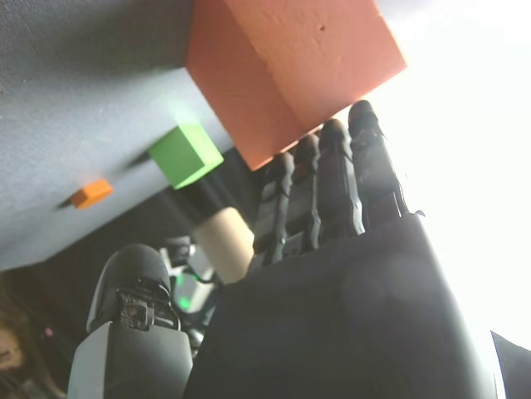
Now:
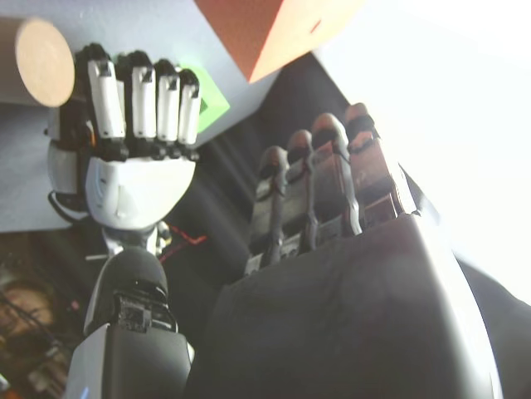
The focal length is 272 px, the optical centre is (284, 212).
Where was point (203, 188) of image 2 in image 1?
[186, 216]
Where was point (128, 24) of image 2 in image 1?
[138, 106]
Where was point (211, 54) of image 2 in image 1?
[207, 112]
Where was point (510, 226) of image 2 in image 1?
[474, 260]
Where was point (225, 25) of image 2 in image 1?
[234, 126]
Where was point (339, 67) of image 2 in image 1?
hidden
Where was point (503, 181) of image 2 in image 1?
[467, 222]
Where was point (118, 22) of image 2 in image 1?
[129, 106]
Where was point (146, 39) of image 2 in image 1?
[152, 113]
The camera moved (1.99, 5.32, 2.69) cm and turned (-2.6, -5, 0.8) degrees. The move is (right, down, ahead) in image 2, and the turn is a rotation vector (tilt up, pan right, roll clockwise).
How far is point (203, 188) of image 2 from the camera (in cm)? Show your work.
In image 1: (186, 216)
Lens distortion: small
Without the rotation = (186, 216) rotated by (2.6, 5, -0.8) degrees = (212, 205)
Disparity in y = 205 - 188 = 17 px
Pixels from centre = 205 - 212 = -7 px
Depth = (focal length * move down - pixels from centre * move ahead) / disparity = (272 * 5.32 - (-7) * 2.69) / 17 = (1447.04 - (-18.83)) / 17 = 1465.87 / 17 = 86.2 cm
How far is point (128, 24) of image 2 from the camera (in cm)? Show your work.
In image 1: (138, 106)
Lens distortion: small
Without the rotation = (138, 106) rotated by (2.6, 5, -0.8) degrees = (163, 98)
Disparity in y = 98 - 24 = 74 px
Pixels from centre = 98 - 212 = -114 px
Depth = (focal length * move down - pixels from centre * move ahead) / disparity = (272 * 5.32 - (-114) * 2.69) / 74 = (1447.04 - (-306.66)) / 74 = 1753.7 / 74 = 23.7 cm
